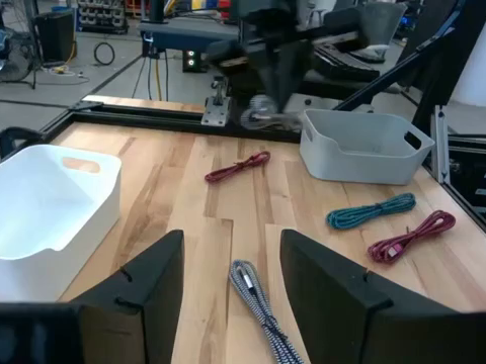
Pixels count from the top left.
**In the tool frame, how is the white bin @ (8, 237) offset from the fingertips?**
Move the gripper 25.3 centimeters left, 14.3 centimeters down and 26.1 centimeters forward.

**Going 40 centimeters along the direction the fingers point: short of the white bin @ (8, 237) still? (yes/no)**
No

